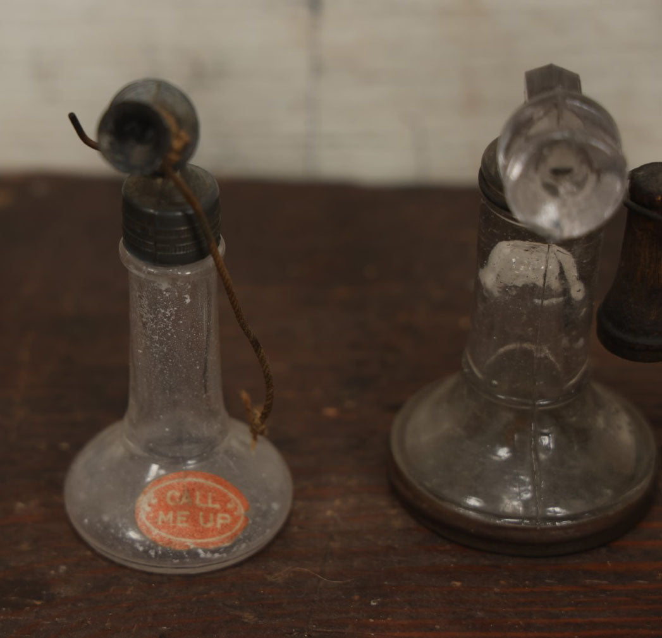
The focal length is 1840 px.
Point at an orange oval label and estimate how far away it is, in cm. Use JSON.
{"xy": [191, 511], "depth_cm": 39.7}
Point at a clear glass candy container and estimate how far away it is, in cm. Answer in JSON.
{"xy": [526, 408], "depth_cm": 39.9}
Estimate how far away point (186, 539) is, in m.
0.40
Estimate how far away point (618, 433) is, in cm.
40.8
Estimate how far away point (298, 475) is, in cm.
42.5
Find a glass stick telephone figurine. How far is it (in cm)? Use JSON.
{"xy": [174, 370], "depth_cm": 39.0}
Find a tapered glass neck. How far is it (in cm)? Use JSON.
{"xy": [173, 358], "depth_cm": 38.8}
